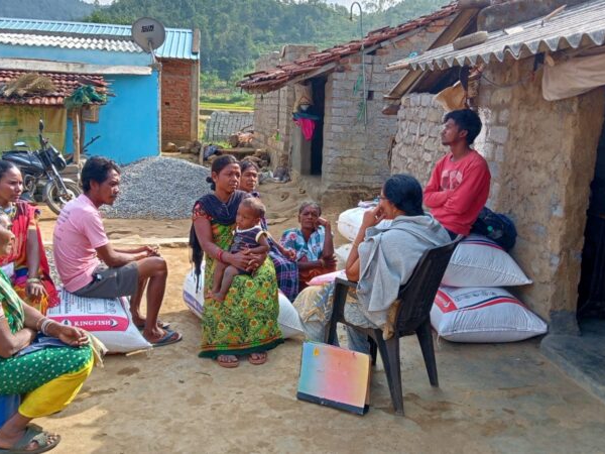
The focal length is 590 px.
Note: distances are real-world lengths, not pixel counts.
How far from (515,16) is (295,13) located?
51355mm

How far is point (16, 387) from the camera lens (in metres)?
2.81

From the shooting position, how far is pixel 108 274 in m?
4.07

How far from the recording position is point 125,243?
7.73 meters

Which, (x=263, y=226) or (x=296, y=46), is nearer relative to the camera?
(x=263, y=226)

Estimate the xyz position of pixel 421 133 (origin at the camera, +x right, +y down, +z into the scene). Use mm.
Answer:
(1429, -1116, 7103)

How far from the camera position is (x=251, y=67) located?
45351mm

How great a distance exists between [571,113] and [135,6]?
162 ft

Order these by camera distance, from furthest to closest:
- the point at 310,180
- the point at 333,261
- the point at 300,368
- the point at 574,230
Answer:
the point at 310,180, the point at 333,261, the point at 574,230, the point at 300,368

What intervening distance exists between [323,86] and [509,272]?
27.2 ft

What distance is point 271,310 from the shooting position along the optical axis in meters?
4.16

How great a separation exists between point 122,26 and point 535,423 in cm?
2176

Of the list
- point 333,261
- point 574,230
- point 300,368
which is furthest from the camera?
point 333,261

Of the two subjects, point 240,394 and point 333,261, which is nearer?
point 240,394

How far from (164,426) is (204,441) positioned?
0.27 metres

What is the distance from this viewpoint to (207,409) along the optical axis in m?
3.42

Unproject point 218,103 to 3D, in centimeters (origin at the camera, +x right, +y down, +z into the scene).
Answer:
(-536, -786, 3782)

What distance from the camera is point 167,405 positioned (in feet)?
11.4

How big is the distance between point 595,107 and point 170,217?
7.54 m

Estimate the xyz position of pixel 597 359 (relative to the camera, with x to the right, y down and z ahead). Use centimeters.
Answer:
(195, 88, 392)

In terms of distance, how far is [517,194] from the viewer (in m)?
4.70

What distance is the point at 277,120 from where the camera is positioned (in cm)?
1454

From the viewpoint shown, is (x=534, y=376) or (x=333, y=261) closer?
(x=534, y=376)
